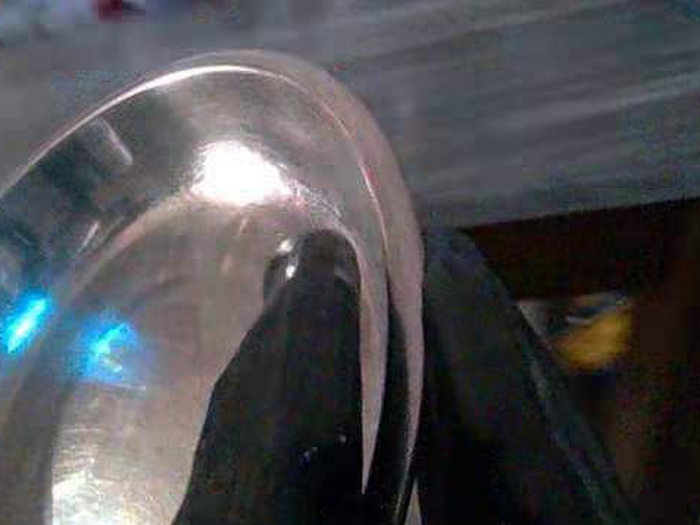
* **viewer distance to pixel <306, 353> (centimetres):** 6.8
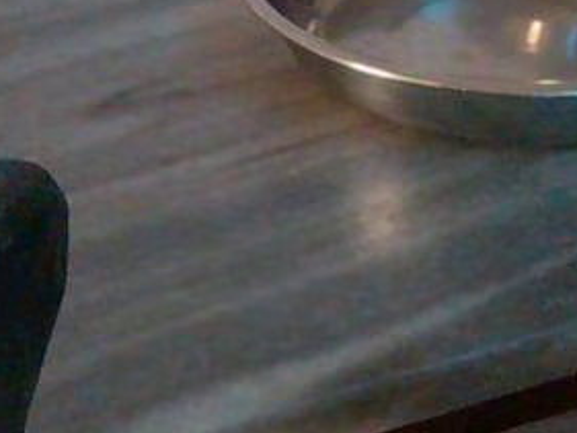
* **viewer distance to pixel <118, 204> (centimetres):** 19.8
